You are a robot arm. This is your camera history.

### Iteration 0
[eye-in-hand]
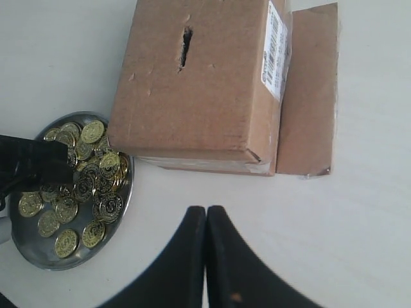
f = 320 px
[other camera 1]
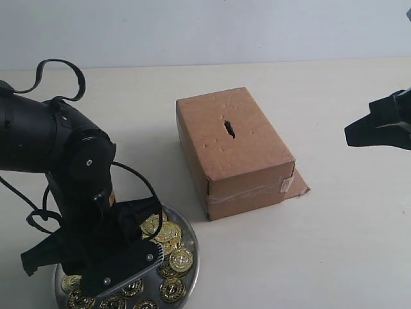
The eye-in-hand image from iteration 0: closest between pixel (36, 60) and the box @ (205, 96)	The box @ (205, 96).

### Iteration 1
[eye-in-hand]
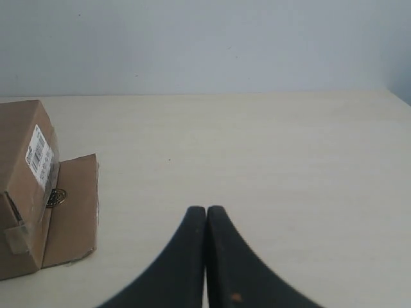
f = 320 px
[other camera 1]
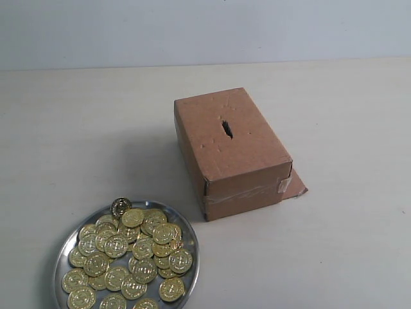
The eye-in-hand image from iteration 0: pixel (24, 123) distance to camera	19.0 inches.
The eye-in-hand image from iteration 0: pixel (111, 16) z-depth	18.9 inches.
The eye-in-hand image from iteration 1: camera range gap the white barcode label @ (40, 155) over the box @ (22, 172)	2.2 inches.
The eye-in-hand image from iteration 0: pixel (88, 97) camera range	17.7 inches.
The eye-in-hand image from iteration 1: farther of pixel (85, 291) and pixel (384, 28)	Pixel (384, 28).
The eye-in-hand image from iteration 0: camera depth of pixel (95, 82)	17.8 inches.
